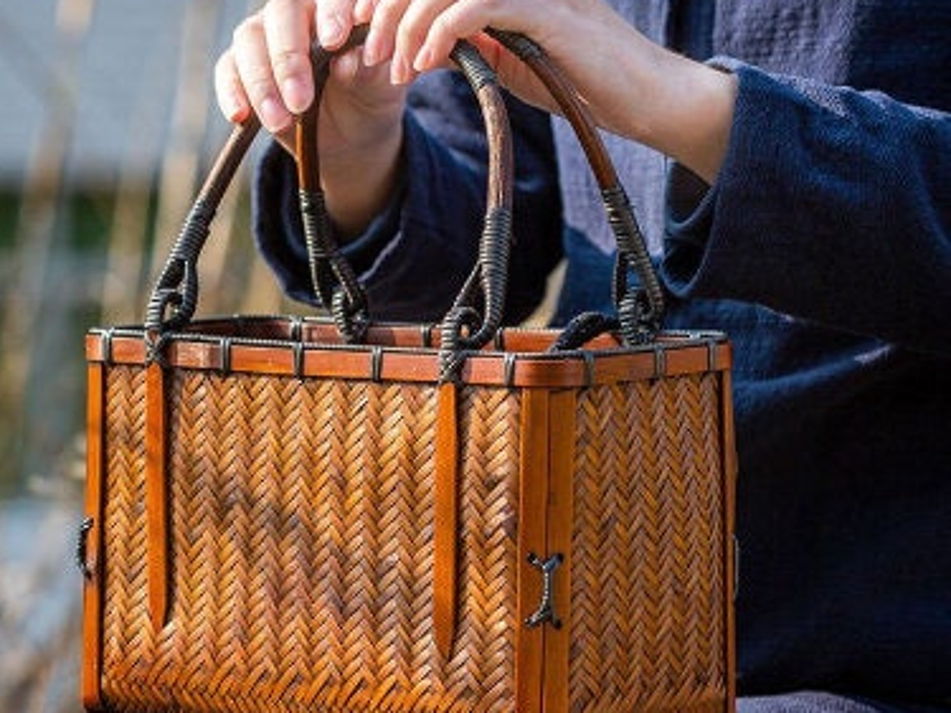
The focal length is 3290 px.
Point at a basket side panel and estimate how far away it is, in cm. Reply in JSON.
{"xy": [650, 567], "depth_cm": 128.5}
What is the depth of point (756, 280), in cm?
138.6
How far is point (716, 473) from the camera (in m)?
1.318
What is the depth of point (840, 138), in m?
1.374
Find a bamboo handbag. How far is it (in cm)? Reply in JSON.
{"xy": [414, 501], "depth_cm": 126.8}
